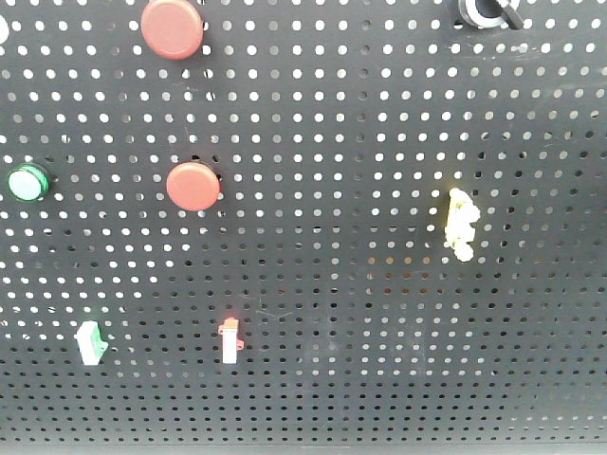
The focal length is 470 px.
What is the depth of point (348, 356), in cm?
45.0
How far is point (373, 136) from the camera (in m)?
0.35
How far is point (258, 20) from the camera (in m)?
0.32
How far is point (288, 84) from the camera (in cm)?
33.8
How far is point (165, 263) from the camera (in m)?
0.40
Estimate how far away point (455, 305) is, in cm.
42.6
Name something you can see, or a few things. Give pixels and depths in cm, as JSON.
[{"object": "yellow toggle handle", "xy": [465, 211], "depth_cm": 34.4}, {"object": "black perforated pegboard panel", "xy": [337, 136], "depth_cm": 35.3}, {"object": "green round push button", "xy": [27, 182], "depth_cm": 35.2}]
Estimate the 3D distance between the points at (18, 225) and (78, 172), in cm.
7.3
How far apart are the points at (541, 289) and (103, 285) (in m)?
0.39
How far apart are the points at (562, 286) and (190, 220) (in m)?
0.33
